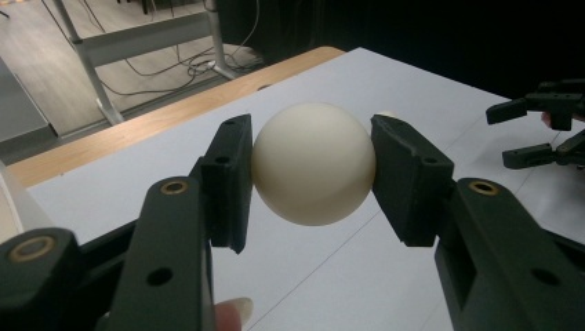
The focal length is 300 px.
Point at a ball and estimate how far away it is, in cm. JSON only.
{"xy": [313, 155], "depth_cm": 9.9}
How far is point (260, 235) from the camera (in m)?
0.30
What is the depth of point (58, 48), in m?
2.46
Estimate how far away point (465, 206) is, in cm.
7.0
